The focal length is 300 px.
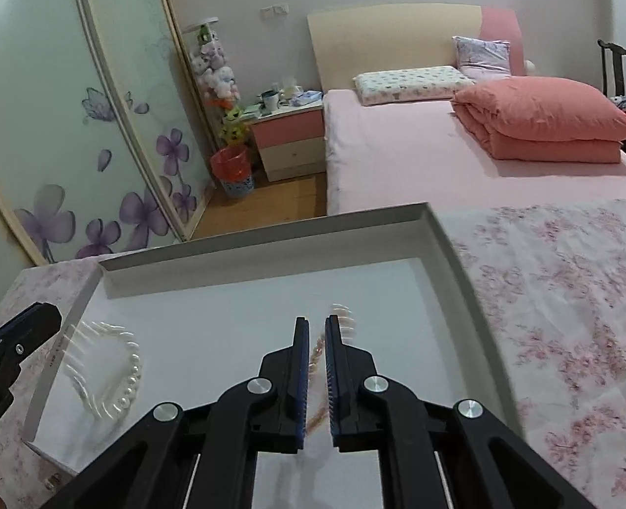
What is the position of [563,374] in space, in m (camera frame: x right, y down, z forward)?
(0.152, 0.074, 0.127)

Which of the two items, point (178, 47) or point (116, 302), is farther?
point (178, 47)

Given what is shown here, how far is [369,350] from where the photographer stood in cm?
18.0

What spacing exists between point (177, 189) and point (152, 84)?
0.66m

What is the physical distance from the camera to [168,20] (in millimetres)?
1416

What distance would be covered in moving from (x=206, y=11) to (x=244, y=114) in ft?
2.76

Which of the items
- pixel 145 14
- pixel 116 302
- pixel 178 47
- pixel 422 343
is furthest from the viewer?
pixel 178 47

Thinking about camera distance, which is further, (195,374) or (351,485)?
(195,374)

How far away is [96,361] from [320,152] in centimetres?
177.0

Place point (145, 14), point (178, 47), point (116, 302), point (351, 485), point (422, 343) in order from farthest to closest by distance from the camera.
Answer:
point (178, 47)
point (145, 14)
point (116, 302)
point (422, 343)
point (351, 485)

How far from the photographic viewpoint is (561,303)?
0.531 feet

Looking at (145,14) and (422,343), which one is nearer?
(422,343)

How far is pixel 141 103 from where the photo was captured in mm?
1275

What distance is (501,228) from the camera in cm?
23.1

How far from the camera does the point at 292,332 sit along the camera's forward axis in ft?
0.66

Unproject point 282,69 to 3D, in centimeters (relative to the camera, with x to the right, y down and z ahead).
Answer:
(-20.8, -123.5, 176.3)

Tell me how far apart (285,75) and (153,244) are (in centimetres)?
136.8

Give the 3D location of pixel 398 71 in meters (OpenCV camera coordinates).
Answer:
(0.520, -1.118, 1.569)

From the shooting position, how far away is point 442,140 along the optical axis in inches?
40.75

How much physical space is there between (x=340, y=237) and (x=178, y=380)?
0.539 ft

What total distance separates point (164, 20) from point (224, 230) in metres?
1.51

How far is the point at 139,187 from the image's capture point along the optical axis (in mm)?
1311

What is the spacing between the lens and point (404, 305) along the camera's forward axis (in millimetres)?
198
